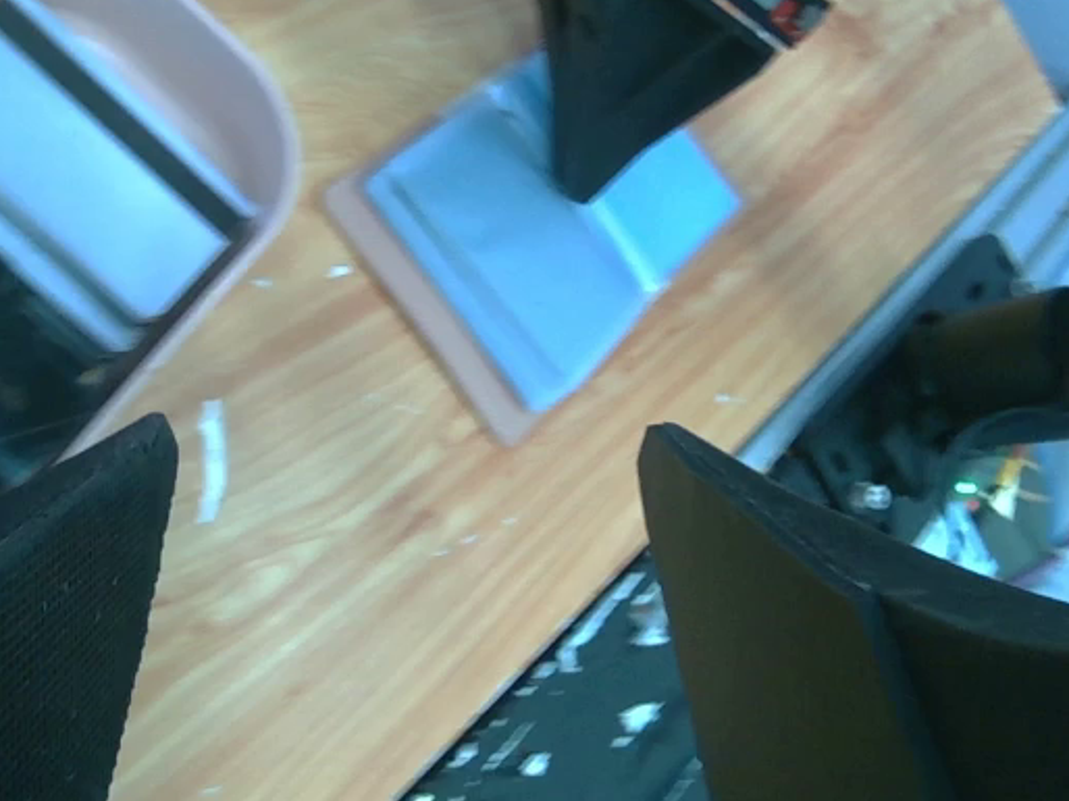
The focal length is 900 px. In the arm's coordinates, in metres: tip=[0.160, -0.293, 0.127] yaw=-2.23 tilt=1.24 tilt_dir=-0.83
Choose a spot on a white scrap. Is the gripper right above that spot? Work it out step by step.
White scrap: pixel (211, 423)
Where the gripper would land: (220, 513)
Offset right in the picture ≈ -0.005 m
Offset up in the picture ≈ 0.025 m
Picture right, in the arm's axes = (cos(yaw), sin(yaw)) = (cos(-2.23), sin(-2.23)) = (-0.612, -0.790)
Picture up, in the arm's axes = (-sin(yaw), cos(yaw)) = (0.790, -0.612)
Move = offset right × picture right + offset up × picture up = -0.005 × (-0.612, -0.790) + 0.025 × (0.790, -0.612) = (0.023, -0.011) m
New position = tip + move = (0.160, -0.293) + (0.023, -0.011) = (0.183, -0.304) m
Length of the move = √(0.023² + (-0.011)²) = 0.025 m
Lined up (within 0.02 m)? 0.025 ≥ 0.02, so no
